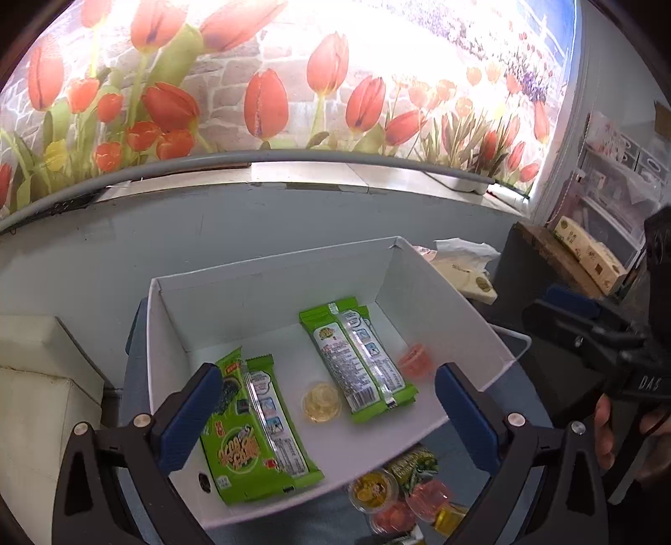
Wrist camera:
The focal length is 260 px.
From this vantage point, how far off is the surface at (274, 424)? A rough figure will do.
I'd estimate 22 centimeters.

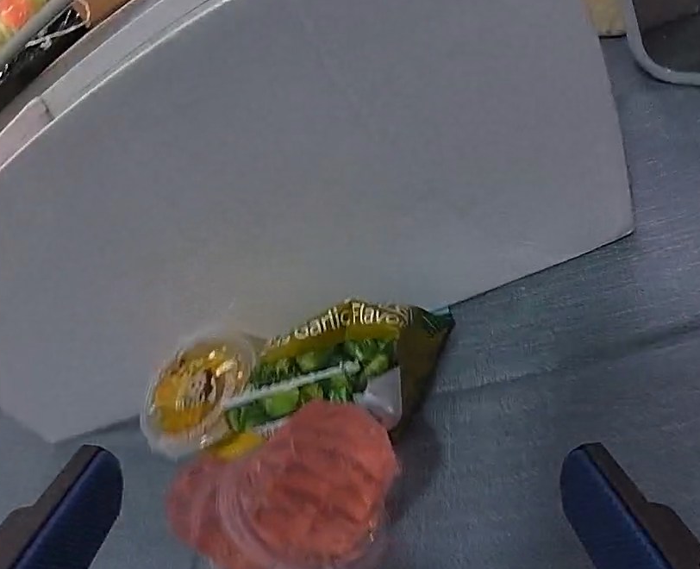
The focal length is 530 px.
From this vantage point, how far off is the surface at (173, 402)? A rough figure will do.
I'd estimate 17 centimeters.

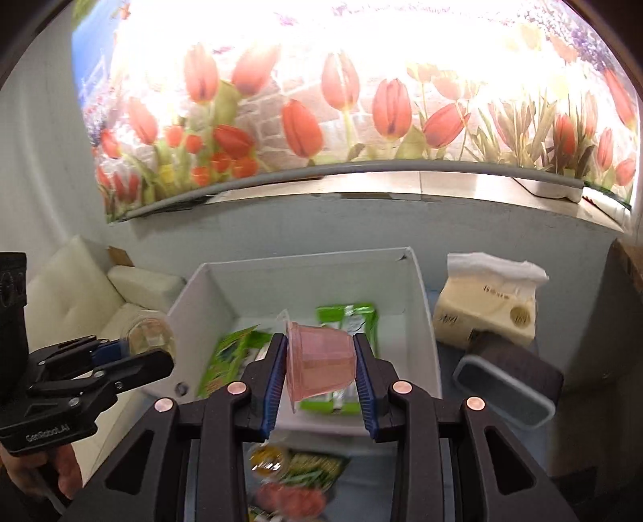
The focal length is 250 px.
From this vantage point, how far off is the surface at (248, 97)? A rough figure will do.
I'd estimate 31 centimeters.

